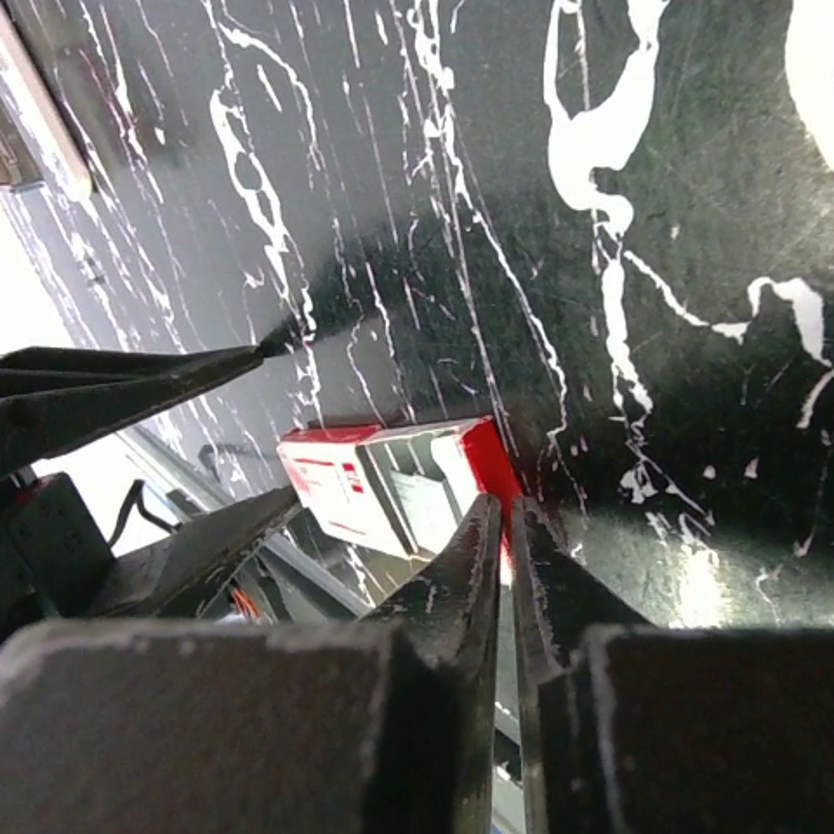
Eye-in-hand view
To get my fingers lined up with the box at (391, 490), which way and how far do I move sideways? 3.3cm left
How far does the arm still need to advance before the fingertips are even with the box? 2.7cm
